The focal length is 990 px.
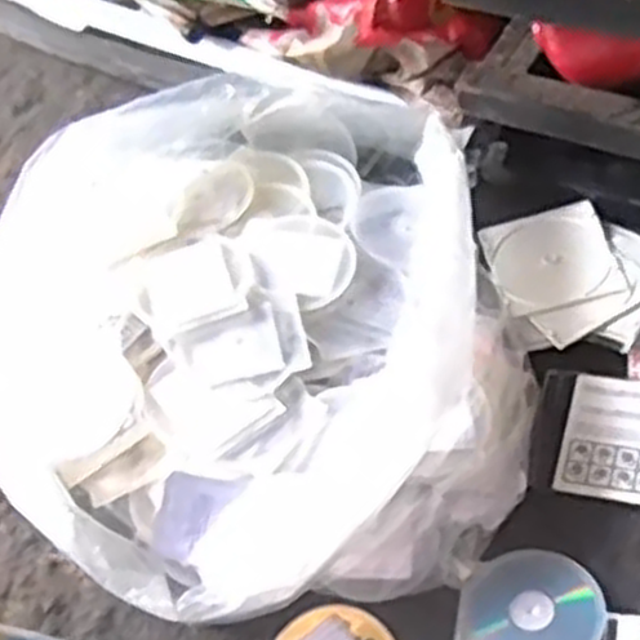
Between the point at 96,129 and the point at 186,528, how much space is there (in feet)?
1.41

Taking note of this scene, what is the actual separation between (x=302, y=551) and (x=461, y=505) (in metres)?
0.15

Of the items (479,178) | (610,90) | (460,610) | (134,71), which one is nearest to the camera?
(460,610)

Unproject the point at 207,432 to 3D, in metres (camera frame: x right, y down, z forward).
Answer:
(-0.103, 0.104, 0.909)

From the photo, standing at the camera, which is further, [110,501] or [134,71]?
[134,71]

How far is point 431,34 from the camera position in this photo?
1043 millimetres

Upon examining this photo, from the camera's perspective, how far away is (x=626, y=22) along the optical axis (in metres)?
0.81

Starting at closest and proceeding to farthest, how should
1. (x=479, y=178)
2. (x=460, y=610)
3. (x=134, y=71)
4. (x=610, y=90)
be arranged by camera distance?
(x=460, y=610) < (x=610, y=90) < (x=479, y=178) < (x=134, y=71)

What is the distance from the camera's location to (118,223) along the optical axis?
104.3cm

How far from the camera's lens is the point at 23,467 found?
0.87 meters

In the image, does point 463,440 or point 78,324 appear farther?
point 78,324

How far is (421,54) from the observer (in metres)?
1.05

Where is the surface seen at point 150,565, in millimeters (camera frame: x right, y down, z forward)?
(-143, 208, 835)

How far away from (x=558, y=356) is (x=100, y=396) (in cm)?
44.4

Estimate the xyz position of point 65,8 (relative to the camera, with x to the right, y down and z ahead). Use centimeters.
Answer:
(-31.6, -38.6, 129.2)

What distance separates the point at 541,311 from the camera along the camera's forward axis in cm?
98.7

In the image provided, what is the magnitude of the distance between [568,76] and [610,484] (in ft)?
1.25

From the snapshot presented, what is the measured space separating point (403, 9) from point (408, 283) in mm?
280

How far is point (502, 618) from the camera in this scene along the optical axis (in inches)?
32.30

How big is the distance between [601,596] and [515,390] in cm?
21.0

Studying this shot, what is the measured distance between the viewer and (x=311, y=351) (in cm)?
94.9

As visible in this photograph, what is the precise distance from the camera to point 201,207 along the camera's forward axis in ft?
3.51

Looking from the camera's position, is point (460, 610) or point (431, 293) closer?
point (460, 610)
